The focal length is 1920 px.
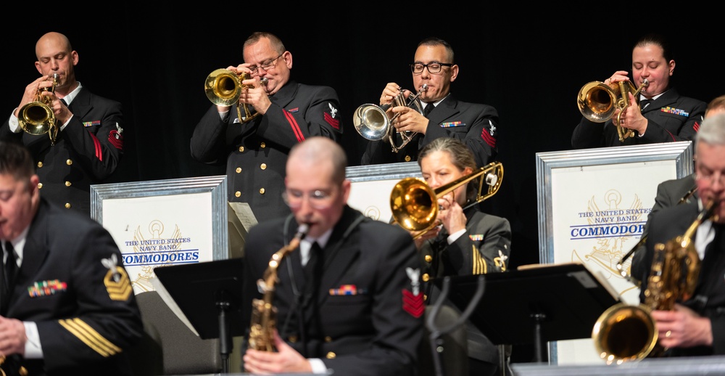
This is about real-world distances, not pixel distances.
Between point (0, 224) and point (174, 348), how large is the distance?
236cm

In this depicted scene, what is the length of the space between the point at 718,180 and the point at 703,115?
5062 mm

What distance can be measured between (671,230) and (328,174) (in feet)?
4.24

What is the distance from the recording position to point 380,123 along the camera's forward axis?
11.4 m

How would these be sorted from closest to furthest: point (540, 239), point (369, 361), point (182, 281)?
point (369, 361)
point (182, 281)
point (540, 239)

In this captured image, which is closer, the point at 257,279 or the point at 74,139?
the point at 257,279

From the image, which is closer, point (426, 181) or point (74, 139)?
point (426, 181)

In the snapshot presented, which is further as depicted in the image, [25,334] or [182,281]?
[182,281]

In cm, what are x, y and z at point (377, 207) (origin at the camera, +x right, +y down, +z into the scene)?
(8, 11, 1038)

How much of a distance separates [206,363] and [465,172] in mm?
1610

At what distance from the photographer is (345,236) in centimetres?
663

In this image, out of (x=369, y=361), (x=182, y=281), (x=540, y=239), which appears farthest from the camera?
(x=540, y=239)

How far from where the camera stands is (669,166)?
381 inches

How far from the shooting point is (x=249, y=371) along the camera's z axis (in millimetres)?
6145

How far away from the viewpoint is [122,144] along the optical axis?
12.6 m

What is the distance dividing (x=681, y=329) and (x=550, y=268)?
1010 mm

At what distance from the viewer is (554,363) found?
31.8ft

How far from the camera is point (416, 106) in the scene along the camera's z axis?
11758mm

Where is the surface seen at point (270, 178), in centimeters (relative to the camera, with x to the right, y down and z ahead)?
(-54, -5, 1126)

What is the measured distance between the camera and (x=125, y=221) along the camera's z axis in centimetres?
1123

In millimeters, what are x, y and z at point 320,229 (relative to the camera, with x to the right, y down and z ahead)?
(-143, 143, 6594)

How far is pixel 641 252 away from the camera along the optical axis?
8391 mm

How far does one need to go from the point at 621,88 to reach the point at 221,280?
11.2ft
